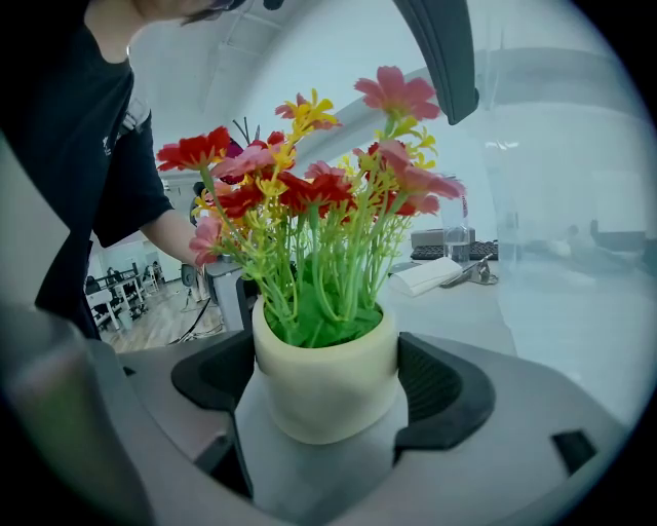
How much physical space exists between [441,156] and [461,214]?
1.568 ft

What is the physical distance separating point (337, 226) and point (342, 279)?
0.086 ft

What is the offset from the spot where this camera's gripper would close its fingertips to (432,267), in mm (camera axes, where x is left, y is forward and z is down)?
(-241, 188, -32)

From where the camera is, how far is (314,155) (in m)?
1.029

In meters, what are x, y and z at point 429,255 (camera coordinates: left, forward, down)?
(-0.329, 0.430, -0.008)

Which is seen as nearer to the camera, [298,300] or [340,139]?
[298,300]

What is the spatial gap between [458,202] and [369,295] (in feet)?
1.179

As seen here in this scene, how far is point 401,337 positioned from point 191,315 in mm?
3226

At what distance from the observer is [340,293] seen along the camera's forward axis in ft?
0.249

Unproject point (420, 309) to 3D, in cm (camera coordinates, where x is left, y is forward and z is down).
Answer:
(-14.7, 20.9, 8.0)

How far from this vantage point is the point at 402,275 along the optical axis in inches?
10.93

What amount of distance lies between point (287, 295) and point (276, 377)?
0.040 m

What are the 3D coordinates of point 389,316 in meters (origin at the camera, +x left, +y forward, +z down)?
(-0.034, 0.073, 0.030)

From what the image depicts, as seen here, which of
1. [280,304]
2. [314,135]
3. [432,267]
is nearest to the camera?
[280,304]

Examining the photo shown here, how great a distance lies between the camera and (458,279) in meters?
0.251

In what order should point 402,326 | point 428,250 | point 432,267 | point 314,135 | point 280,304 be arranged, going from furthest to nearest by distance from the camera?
point 314,135
point 428,250
point 432,267
point 402,326
point 280,304

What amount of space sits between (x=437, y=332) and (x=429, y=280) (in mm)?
130

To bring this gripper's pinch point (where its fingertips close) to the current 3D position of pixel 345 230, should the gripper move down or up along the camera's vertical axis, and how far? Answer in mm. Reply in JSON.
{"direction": "up", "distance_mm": 66}

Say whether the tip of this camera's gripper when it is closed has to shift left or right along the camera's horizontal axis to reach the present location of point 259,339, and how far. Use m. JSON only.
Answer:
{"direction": "left", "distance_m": 0.024}

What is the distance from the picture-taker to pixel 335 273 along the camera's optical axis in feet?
0.249

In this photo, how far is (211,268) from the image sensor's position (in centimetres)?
14.5

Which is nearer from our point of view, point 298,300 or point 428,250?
point 298,300

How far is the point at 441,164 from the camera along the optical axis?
1.728ft

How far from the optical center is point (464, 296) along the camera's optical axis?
0.206 meters

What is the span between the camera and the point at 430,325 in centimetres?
17.0

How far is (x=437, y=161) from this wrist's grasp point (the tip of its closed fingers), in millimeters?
825

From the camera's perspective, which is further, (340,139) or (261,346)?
(340,139)
